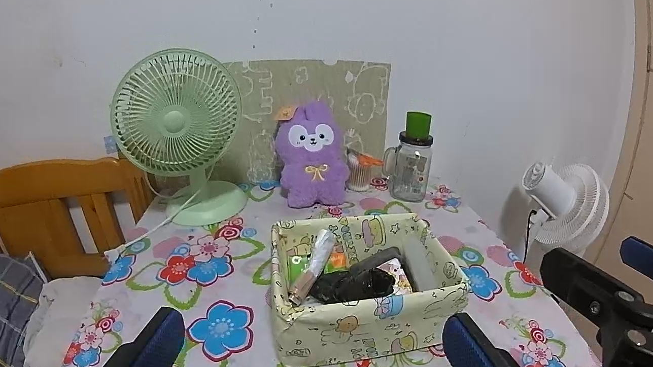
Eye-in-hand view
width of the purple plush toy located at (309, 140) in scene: 12.0 cm
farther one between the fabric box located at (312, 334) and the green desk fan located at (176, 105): the green desk fan
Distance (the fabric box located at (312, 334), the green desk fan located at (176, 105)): 36.6 cm
